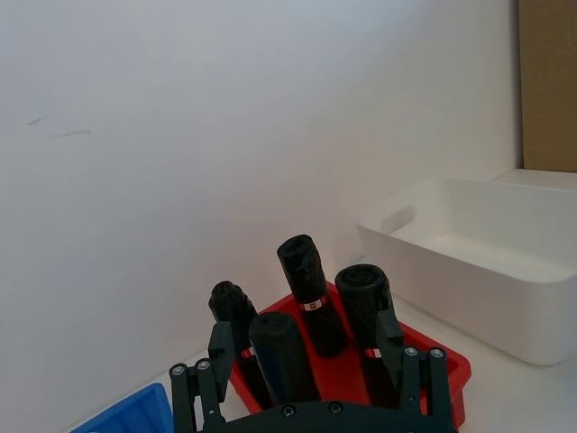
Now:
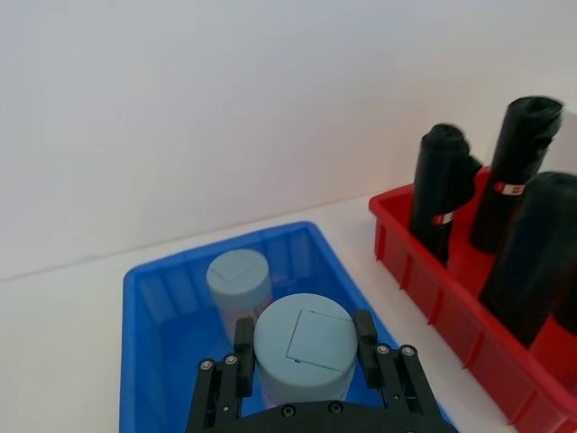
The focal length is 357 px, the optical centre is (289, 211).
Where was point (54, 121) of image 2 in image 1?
out of view
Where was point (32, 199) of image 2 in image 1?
out of view
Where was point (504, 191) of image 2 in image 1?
[306, 309]
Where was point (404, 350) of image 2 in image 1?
on the gripper
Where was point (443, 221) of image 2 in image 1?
[250, 354]
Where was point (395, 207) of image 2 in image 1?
hidden
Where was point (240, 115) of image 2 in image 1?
[95, 306]
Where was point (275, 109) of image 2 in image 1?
[126, 292]
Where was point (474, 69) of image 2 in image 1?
[287, 209]
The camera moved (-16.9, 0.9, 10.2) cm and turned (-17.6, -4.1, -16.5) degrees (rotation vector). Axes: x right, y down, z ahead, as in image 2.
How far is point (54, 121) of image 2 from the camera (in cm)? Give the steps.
Match in image 1: out of view, so can't triangulate
Estimated depth: about 32.4 cm
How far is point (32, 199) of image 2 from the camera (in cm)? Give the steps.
Match in image 1: out of view, so can't triangulate
Estimated depth: about 35.6 cm
